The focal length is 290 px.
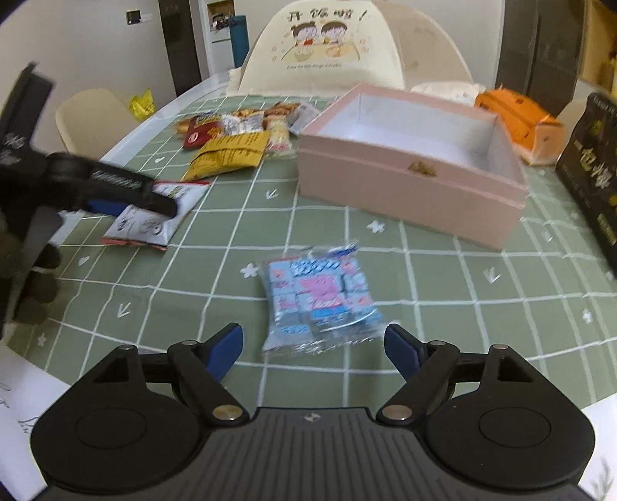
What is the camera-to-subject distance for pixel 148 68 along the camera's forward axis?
1986 mm

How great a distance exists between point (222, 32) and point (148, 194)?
435.5cm

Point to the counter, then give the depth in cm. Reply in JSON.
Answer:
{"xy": [443, 327], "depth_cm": 17.7}

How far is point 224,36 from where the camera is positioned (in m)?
2.992

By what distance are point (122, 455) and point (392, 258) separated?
0.212 meters

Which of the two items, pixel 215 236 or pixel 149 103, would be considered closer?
pixel 215 236

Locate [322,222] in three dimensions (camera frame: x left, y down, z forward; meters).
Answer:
(-0.008, -0.033, 0.250)

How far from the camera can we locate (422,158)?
199 millimetres

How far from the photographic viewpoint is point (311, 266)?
206 millimetres

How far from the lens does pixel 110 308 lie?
0.196 metres

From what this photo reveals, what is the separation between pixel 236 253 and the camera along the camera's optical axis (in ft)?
0.759

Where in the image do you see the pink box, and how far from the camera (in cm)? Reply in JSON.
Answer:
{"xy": [408, 192], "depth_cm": 22.3}

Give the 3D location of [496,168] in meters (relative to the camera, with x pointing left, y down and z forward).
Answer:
(-0.214, -0.108, 0.273)

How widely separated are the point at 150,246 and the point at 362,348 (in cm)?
20.7

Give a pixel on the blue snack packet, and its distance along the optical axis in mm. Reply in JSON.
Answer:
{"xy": [319, 296], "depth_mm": 188}

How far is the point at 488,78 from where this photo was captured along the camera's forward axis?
4.677 ft

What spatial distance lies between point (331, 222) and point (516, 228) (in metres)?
0.190

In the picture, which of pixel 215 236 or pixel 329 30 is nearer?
pixel 215 236

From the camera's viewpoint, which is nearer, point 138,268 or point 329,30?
point 138,268

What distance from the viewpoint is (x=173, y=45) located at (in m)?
2.317
